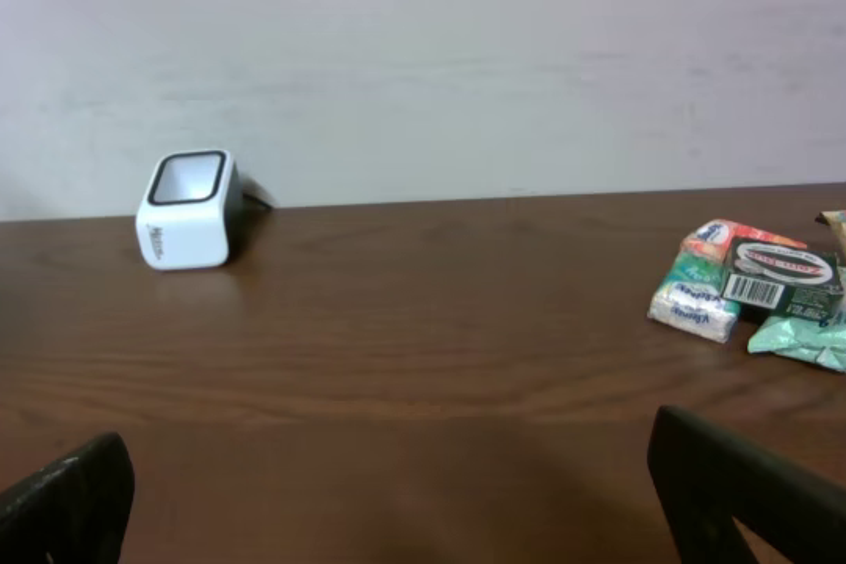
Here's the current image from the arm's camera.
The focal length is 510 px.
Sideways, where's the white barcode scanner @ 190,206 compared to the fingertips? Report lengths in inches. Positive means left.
+7.1
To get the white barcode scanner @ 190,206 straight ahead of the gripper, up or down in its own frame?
down
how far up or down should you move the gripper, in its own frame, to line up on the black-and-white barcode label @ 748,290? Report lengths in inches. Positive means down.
+3.1
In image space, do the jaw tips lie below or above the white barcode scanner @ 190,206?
below
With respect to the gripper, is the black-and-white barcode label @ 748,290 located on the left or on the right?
right
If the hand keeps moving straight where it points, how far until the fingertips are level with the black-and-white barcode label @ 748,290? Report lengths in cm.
24.3
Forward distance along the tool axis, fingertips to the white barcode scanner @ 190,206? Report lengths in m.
0.399
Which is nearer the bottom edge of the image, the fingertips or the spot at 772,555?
the spot at 772,555
